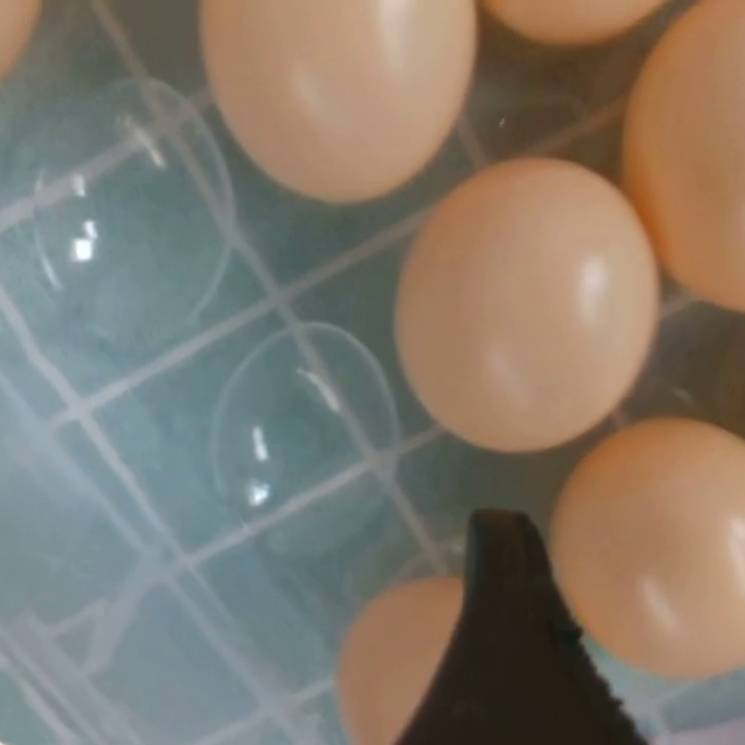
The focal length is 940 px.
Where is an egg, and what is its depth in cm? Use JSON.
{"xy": [339, 93], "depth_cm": 13.9}
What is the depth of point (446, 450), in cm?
19.6
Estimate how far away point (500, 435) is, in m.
0.156
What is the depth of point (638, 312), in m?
0.150
